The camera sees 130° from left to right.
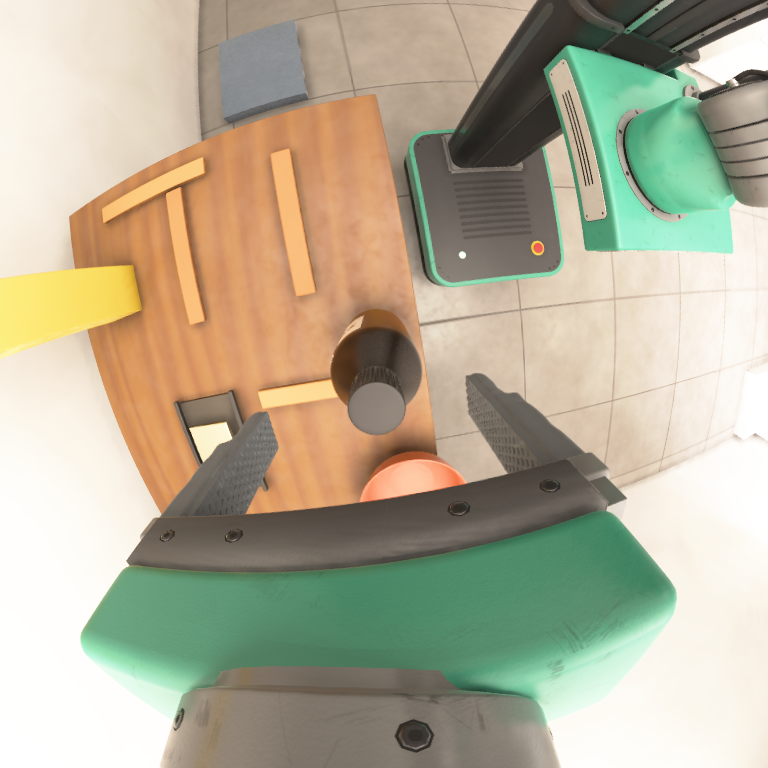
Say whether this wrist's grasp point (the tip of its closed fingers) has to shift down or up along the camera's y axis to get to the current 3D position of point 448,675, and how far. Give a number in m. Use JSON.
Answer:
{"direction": "down", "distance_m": 0.021}

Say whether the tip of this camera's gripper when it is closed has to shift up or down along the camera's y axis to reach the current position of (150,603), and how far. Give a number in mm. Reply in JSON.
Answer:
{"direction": "down", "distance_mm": 27}

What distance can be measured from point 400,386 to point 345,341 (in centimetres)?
8.4

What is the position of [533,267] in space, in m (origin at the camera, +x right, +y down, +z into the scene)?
(0.480, -0.374, 0.970)

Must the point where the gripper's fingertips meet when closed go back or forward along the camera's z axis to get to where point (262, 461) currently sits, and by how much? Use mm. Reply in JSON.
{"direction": "back", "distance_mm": 23}

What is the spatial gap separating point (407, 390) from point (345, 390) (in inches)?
2.12

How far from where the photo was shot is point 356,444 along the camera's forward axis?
53.9 cm

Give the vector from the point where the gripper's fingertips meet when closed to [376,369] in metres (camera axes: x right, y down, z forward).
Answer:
(0.003, -0.028, 0.076)

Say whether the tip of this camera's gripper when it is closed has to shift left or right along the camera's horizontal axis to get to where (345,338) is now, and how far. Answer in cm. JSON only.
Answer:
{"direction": "left", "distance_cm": 2.7}

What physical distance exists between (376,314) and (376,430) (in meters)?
0.196

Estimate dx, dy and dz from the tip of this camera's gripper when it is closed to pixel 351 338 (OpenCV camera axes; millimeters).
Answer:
(-21, -58, 120)

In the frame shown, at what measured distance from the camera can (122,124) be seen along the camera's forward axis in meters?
0.527

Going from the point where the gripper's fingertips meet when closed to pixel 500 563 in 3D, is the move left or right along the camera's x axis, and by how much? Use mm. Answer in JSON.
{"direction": "right", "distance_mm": 28}

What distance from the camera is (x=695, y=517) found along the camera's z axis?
1154mm

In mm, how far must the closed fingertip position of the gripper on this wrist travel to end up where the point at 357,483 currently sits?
411

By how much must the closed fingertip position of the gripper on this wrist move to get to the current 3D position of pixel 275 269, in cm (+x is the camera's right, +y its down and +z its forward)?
(-14.7, -18.0, 26.4)

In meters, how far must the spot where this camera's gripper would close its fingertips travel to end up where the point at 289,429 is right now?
0.377

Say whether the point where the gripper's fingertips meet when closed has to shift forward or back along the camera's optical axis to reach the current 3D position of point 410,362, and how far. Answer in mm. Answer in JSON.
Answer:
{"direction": "forward", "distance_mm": 114}

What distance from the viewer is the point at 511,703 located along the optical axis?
2.7 centimetres

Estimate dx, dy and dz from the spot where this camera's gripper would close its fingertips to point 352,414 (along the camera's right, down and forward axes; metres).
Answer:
(-0.014, 0.005, 0.055)
